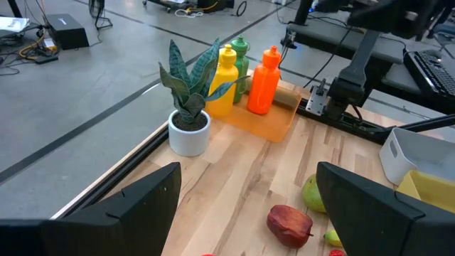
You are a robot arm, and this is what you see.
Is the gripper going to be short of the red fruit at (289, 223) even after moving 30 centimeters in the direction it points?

nope

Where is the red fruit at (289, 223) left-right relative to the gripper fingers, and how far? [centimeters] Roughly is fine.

For the fingers to line up with the red fruit at (289, 223), the hand should shift 9 centimeters to the right.

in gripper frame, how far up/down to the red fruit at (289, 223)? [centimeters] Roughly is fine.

The up/down move of the end effector in its own frame that lines it up with the red fruit at (289, 223) is 22 centimeters down.

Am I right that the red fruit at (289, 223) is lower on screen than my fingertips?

Yep.

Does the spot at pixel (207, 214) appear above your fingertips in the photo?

Nope.

